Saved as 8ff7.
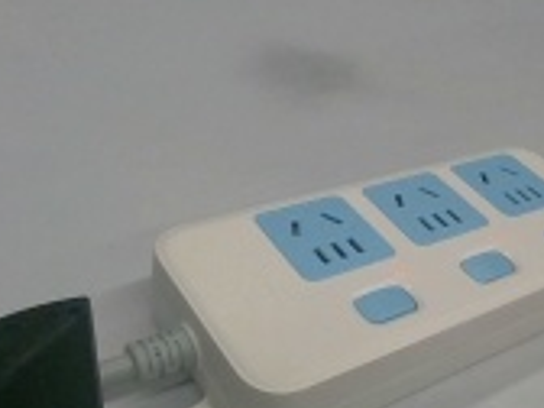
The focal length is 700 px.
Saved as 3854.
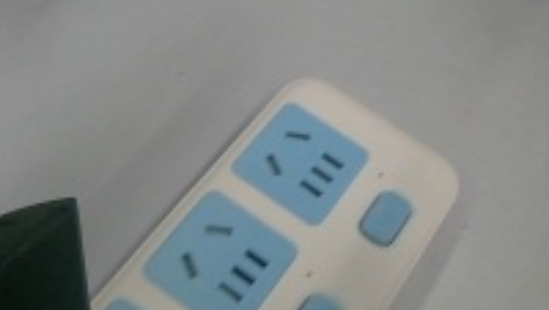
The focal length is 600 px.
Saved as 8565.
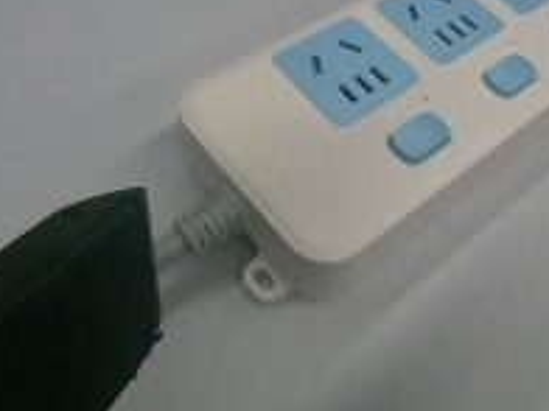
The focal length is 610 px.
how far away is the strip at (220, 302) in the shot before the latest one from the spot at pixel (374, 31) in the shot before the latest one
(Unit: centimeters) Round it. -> Approximately 14 centimetres
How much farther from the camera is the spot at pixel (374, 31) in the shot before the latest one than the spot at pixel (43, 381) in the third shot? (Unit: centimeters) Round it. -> 18 centimetres
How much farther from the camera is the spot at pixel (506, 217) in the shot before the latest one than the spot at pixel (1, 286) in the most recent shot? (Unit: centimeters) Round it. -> 15 centimetres
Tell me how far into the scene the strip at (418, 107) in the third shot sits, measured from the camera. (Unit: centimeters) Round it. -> Approximately 18 centimetres
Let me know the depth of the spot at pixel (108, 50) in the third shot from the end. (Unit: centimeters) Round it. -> Approximately 36 centimetres
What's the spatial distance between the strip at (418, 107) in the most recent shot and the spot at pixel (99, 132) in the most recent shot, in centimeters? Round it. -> Approximately 10 centimetres
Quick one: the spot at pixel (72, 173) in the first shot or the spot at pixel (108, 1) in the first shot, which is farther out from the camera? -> The spot at pixel (108, 1) in the first shot
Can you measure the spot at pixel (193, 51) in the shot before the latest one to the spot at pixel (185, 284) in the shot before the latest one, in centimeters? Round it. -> Approximately 11 centimetres
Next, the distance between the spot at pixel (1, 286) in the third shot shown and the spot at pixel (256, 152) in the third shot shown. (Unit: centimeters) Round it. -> Approximately 10 centimetres
